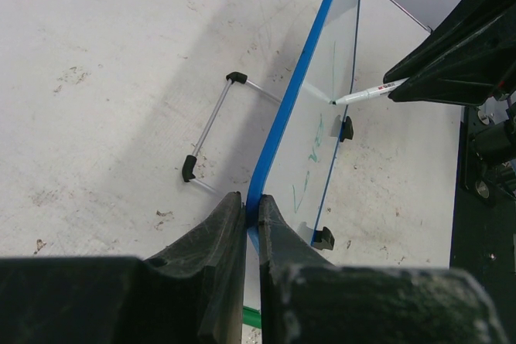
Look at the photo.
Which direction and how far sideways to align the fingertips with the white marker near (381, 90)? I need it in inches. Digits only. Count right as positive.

4.3

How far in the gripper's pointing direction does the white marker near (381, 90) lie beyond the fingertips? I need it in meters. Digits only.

0.155

